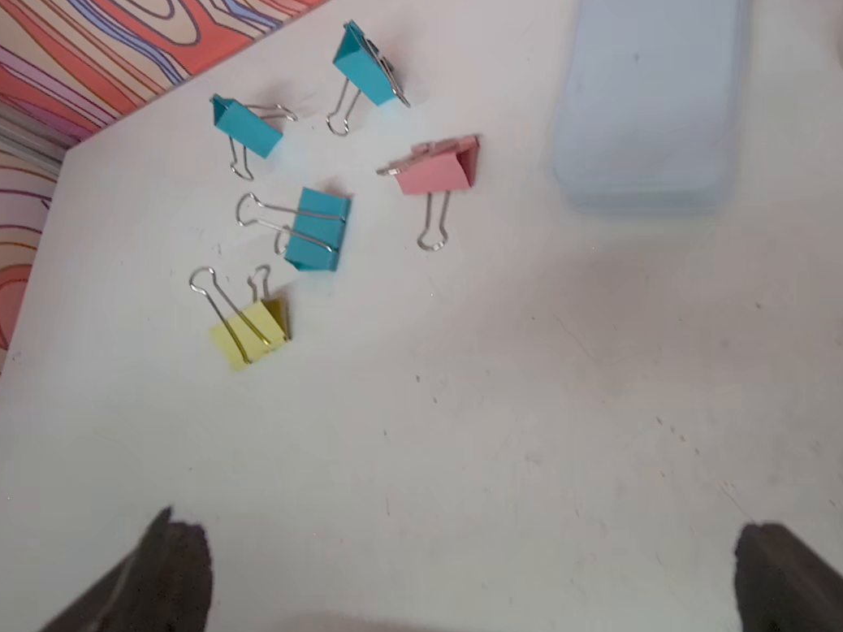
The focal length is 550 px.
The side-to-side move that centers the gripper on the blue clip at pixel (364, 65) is 8.5 centimetres left.
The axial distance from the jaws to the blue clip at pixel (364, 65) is 33.4 centimetres.
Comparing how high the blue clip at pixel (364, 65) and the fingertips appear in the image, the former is higher.
